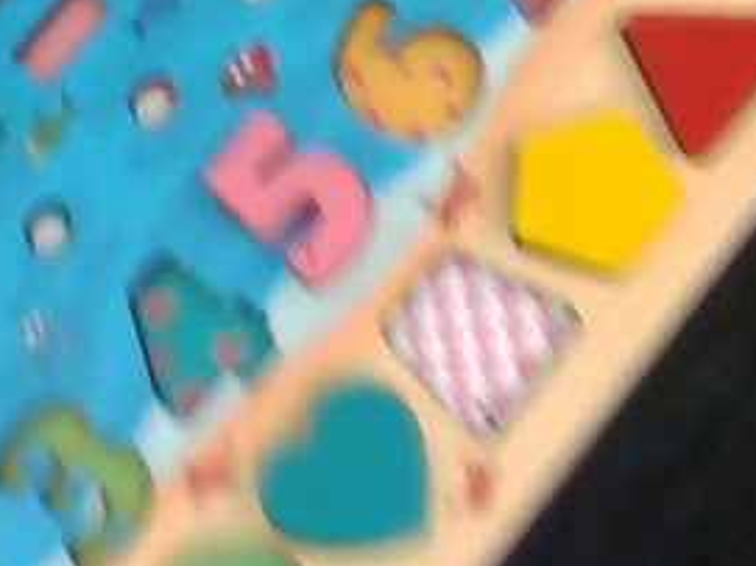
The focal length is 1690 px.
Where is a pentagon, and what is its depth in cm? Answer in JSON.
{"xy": [595, 190], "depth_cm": 35.9}
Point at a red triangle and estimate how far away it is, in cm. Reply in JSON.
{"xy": [709, 71], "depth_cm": 36.4}
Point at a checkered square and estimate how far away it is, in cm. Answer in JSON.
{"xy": [481, 341], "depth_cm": 35.8}
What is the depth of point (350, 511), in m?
0.35
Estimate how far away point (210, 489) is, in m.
0.36
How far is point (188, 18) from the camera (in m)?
0.41
